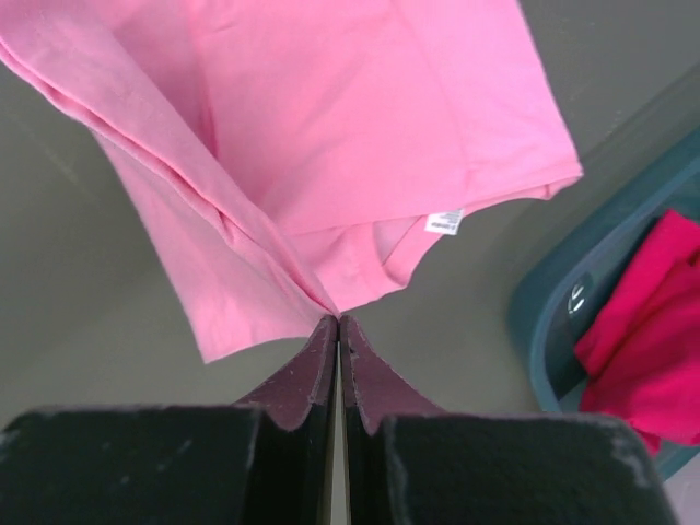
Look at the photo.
The distance between the lens and pixel (328, 203) is 11.7 inches.
The distance from the camera to pixel (337, 72) is 10.9 inches.
Comparing pixel (626, 109) and pixel (345, 42), the more distant object is pixel (626, 109).
